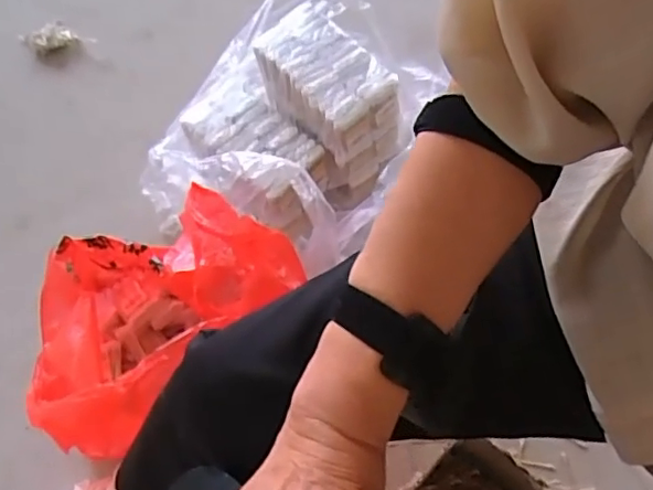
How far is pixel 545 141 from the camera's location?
276 mm

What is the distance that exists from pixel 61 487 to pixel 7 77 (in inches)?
30.56

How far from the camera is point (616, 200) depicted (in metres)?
0.354

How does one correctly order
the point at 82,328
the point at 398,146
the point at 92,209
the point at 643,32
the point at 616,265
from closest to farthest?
the point at 643,32 → the point at 616,265 → the point at 82,328 → the point at 398,146 → the point at 92,209

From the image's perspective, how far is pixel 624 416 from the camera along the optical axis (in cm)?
33.7

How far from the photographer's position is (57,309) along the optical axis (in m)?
0.794

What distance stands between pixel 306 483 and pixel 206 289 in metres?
0.548

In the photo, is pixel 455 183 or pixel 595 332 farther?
pixel 595 332

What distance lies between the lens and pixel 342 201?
3.197 feet

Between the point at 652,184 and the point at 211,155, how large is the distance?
70.6cm

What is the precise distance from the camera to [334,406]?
0.315m

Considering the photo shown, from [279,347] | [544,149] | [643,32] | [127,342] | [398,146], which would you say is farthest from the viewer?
[398,146]

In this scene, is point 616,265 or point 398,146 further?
point 398,146

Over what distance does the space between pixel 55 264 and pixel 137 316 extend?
0.127 meters

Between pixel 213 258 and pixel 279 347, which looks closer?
pixel 279 347

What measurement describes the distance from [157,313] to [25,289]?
0.261 m

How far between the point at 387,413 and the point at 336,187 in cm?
64.9

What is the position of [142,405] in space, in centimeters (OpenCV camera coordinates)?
(-20.3, 17.8, 70.0)

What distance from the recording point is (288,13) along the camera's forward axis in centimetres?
91.0

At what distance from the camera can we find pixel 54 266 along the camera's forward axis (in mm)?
813

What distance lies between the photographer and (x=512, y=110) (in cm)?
28.2

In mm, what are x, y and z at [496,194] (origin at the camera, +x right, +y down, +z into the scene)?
(84, -25, 311)

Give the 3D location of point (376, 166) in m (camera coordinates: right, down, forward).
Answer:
(0.075, -0.117, 0.939)
